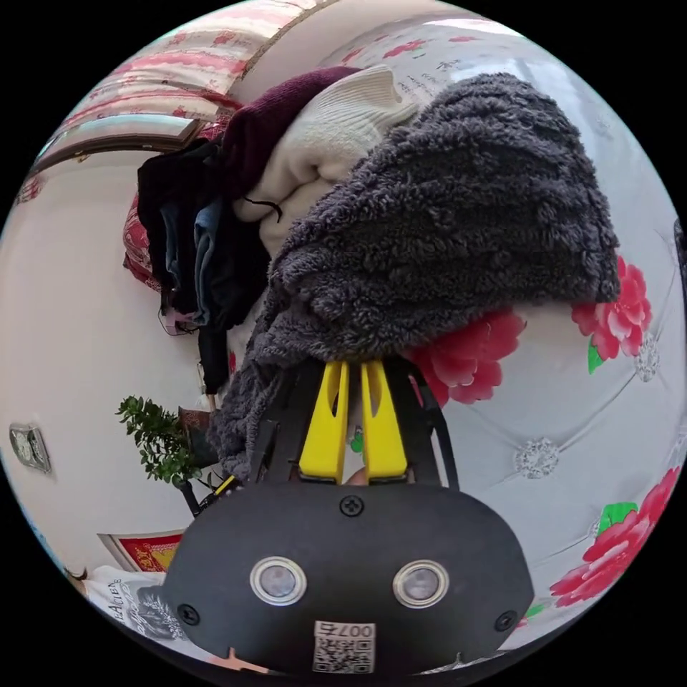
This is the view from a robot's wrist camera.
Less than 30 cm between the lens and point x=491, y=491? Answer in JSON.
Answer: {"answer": true}
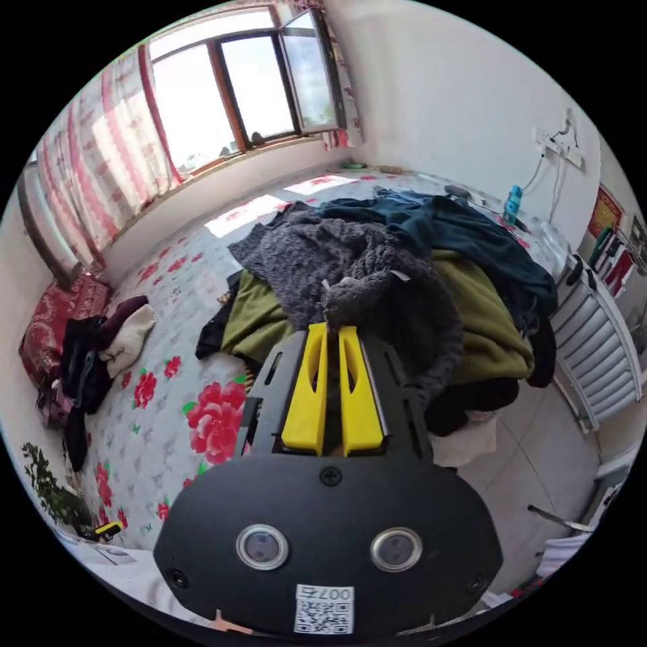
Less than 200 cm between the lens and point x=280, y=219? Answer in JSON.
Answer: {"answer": true}
